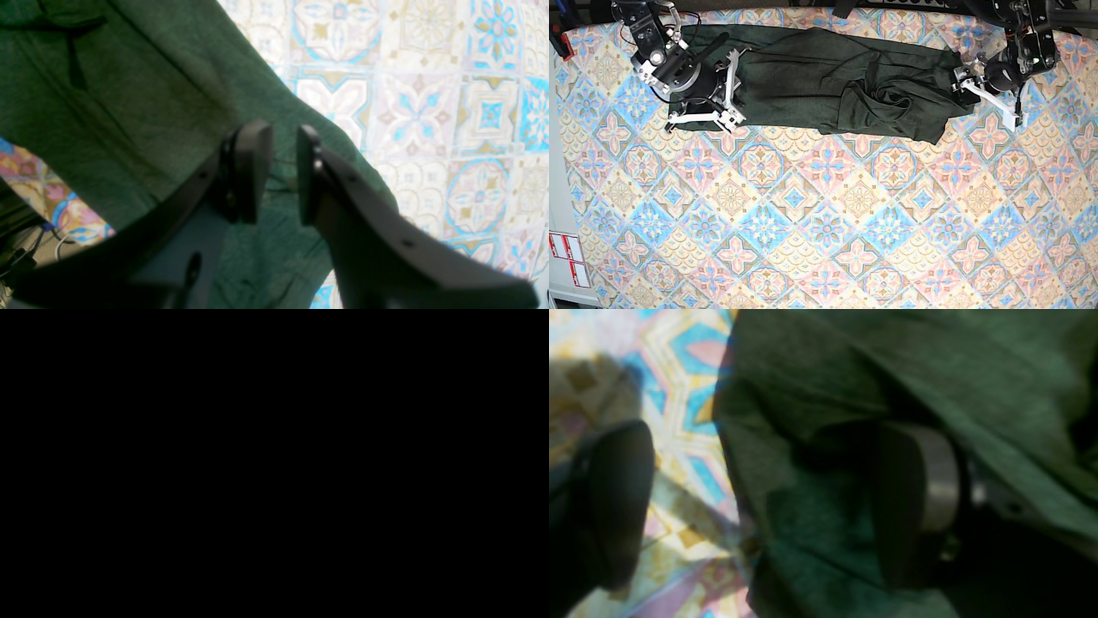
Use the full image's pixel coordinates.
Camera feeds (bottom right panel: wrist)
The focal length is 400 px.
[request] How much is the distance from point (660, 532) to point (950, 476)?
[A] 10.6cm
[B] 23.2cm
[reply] A
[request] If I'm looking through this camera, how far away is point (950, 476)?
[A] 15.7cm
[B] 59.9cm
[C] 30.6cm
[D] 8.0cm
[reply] D
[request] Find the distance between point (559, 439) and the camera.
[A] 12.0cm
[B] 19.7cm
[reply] A
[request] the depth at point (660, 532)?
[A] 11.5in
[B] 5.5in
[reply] B
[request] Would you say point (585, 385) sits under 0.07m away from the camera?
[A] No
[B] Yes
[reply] A
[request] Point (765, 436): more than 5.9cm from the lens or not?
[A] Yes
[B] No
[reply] A
